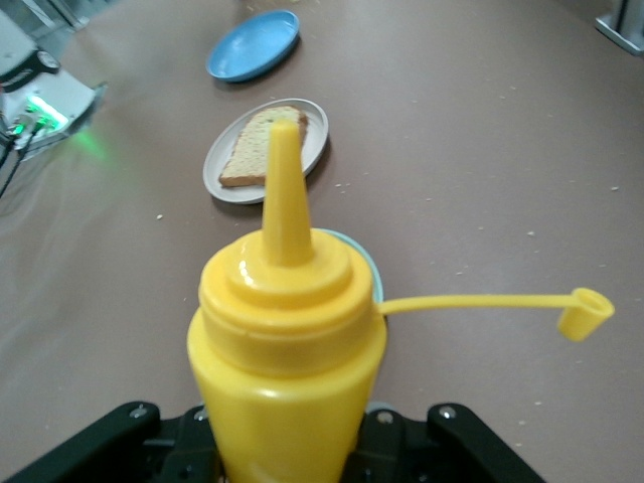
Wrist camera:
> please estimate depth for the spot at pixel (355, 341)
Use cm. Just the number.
8.9
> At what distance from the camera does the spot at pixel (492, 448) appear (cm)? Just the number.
10.0
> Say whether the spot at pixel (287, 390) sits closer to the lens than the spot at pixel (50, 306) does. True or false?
True
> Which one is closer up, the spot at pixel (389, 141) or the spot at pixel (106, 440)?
spot at pixel (106, 440)
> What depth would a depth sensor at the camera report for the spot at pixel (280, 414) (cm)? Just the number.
8.2
